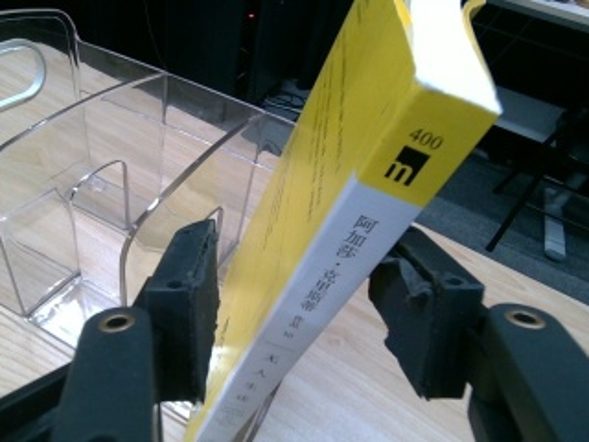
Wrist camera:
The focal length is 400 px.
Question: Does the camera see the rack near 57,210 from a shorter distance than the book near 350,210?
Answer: No.

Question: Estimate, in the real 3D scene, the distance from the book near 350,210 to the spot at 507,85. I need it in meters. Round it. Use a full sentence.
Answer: Between the book near 350,210 and the spot at 507,85, the distance is 1.88 meters.

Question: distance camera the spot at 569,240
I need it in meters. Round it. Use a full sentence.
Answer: The distance between the lens and the spot at 569,240 is 1.67 meters.

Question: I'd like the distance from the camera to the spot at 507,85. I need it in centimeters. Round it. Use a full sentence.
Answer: The depth of the spot at 507,85 is 168 centimeters.

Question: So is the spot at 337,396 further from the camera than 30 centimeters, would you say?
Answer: No.

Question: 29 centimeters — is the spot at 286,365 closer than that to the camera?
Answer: Yes.

